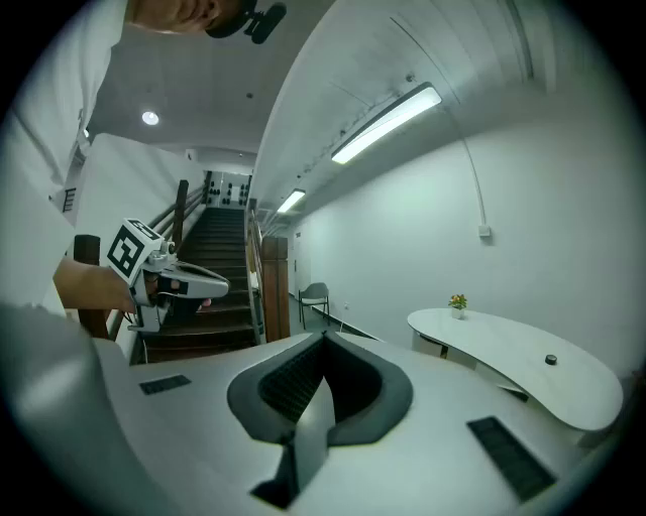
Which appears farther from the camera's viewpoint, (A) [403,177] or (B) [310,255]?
(B) [310,255]

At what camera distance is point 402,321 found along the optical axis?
1.30 metres

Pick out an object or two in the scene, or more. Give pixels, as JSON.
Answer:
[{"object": "table", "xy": [525, 362]}]

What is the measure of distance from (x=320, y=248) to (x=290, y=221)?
1.52 meters

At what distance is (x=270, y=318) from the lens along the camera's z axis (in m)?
0.84

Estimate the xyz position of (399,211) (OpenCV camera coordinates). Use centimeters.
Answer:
(72.0, -43.5, 134.4)

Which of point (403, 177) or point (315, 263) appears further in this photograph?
point (315, 263)

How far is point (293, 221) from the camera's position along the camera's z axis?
3455 millimetres

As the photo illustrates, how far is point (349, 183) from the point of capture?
6.251 feet

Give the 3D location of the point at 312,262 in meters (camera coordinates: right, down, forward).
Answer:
(-0.209, 0.112, 2.727)

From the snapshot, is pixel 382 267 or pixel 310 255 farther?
pixel 310 255

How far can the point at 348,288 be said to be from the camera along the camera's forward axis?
195.2 cm

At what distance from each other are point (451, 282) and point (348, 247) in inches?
48.46

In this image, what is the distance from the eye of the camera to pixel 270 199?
2.67 m

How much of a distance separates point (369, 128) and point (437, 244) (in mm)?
1052

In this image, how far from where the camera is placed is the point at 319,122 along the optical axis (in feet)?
3.82

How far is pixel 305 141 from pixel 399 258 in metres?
1.55

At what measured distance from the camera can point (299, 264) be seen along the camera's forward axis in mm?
3160
